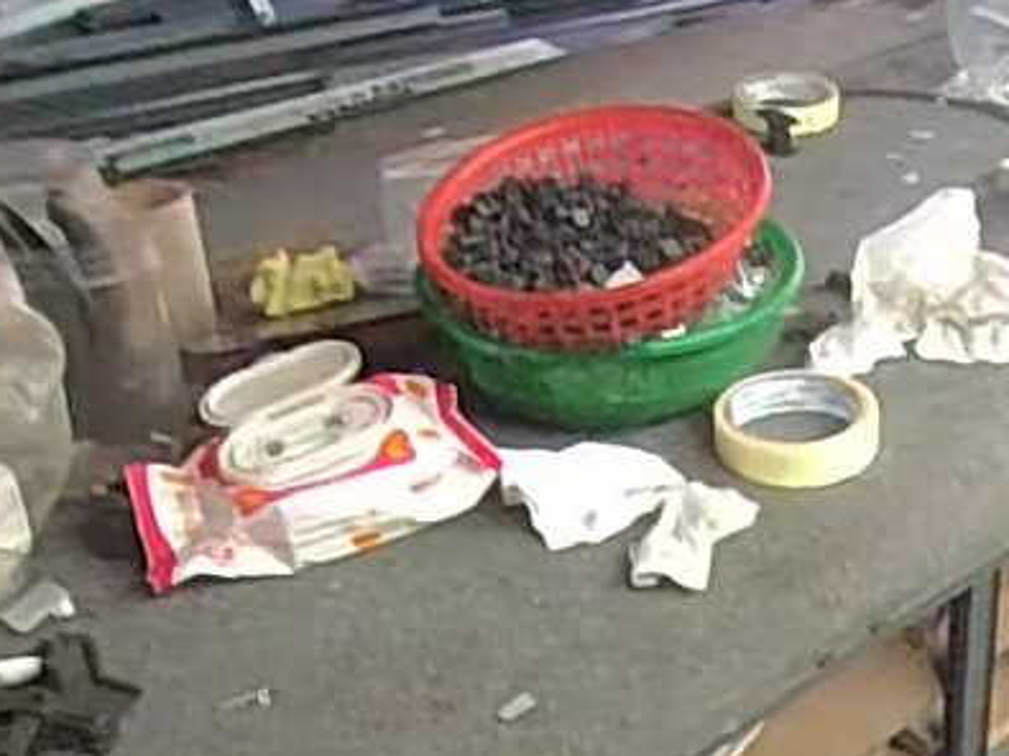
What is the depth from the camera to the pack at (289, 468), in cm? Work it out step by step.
Edge pixels: (143, 569), (497, 449)
True size parallel to the image plane ≈ 20.2 cm
Apparent size = √((497 − 143)² + (569 − 449)²) = 374 px
Focal length ≈ 1510 px
Distance = focal length × true size / apparent size = 1510 × 20.2 / 374 = 81.6 cm
